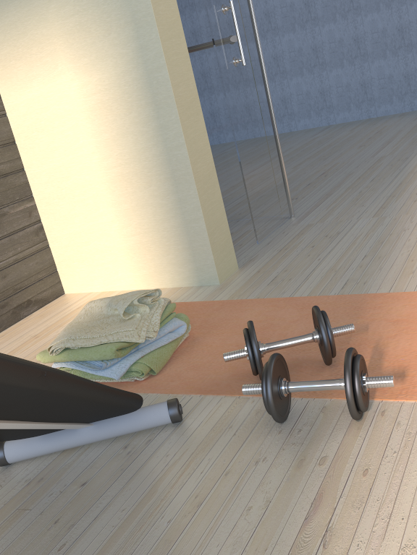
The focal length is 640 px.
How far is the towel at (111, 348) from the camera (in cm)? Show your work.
Edge pixels: (38, 361), (175, 308)
True span: about 50.3 cm
Span in the image = sqrt((175 - 38)^2 + (361 - 308)^2) = 147 px
Distance = focal length * true span / span in the image = 640 * 50.3 / 147 = 219.0 cm
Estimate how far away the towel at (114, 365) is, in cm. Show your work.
Edge pixels: (61, 369), (186, 321)
True span: about 46.0 cm
Span in the image = sqrt((186 - 61)^2 + (369 - 321)^2) = 134 px
Distance = focal length * true span / span in the image = 640 * 46.0 / 134 = 219.7 cm
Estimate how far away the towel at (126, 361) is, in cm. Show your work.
Edge pixels: (59, 369), (183, 321)
True span: about 46.3 cm
Span in the image = sqrt((183 - 59)^2 + (369 - 321)^2) = 133 px
Distance = focal length * true span / span in the image = 640 * 46.3 / 133 = 222.8 cm
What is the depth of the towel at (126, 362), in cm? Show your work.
Edge pixels: (55, 368), (186, 317)
True span: about 48.8 cm
Span in the image = sqrt((186 - 55)^2 + (368 - 317)^2) = 141 px
Distance = focal length * true span / span in the image = 640 * 48.8 / 141 = 221.5 cm
